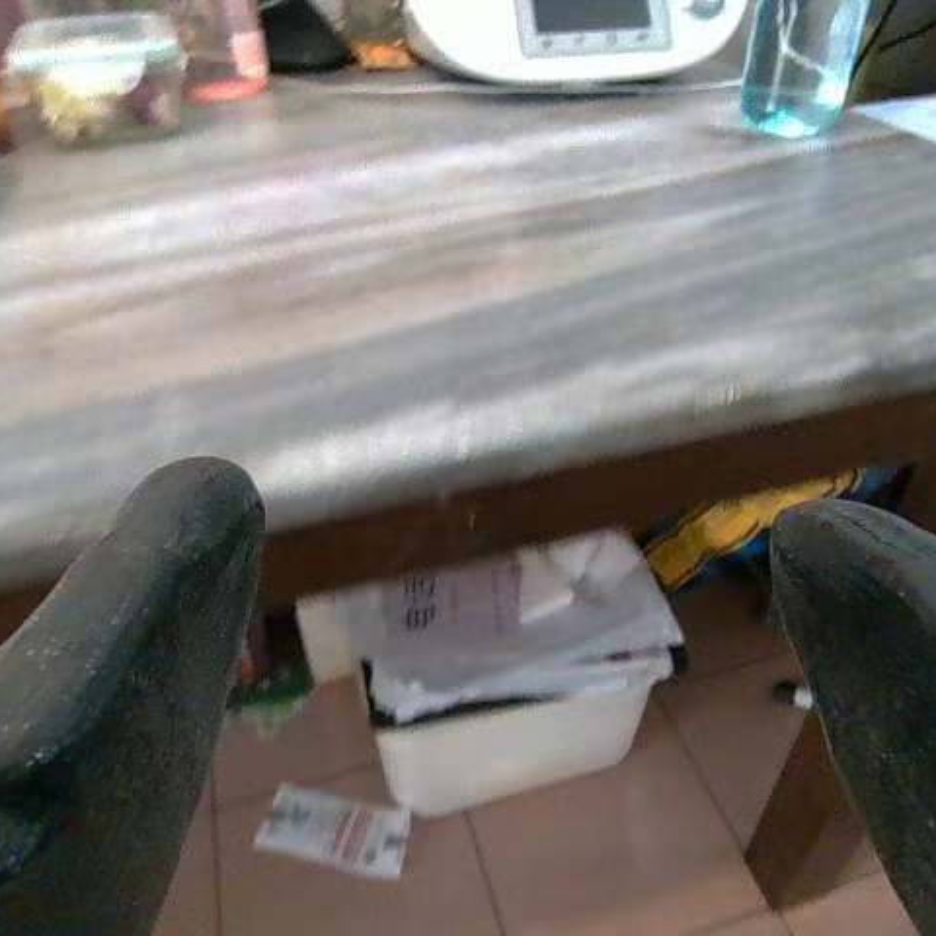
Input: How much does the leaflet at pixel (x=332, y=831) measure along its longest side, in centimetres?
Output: About 15.5 centimetres.
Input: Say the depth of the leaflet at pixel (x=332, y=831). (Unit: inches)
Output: About 33.4 inches.
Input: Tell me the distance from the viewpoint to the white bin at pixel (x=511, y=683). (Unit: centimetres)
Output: About 73.2 centimetres.
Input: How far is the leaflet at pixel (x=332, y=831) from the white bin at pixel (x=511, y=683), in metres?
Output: About 0.291 metres.
